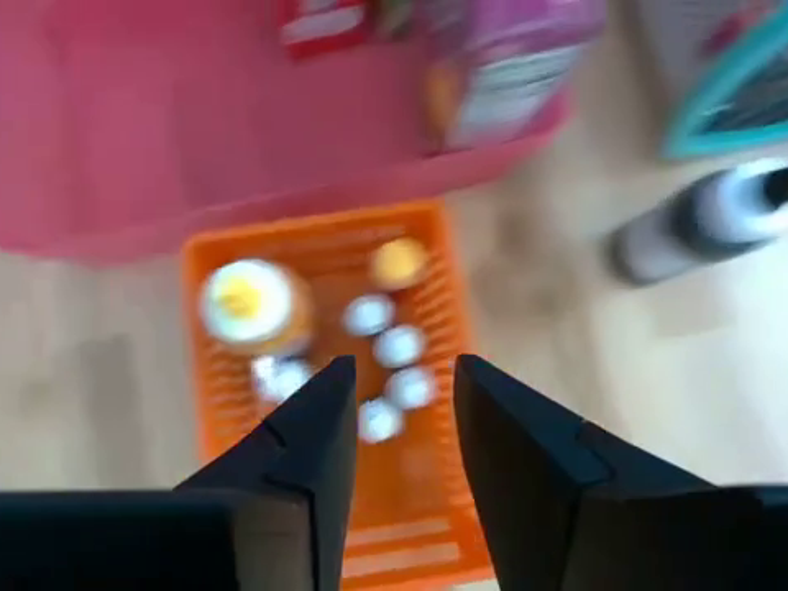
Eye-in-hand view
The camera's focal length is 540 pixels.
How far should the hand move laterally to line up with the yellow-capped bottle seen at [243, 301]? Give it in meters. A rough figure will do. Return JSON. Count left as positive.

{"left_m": 0.05}

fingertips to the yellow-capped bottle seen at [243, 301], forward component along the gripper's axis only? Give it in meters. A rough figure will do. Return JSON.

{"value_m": 0.06}

